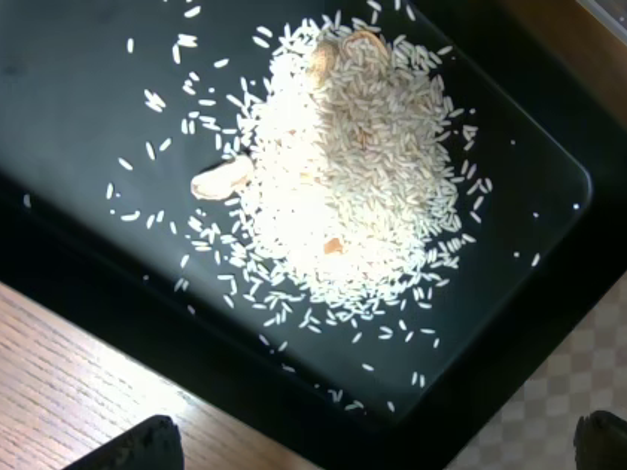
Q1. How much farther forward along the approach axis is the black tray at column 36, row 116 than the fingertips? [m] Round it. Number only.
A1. 0.13

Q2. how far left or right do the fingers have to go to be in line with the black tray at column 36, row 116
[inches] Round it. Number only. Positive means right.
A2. -5

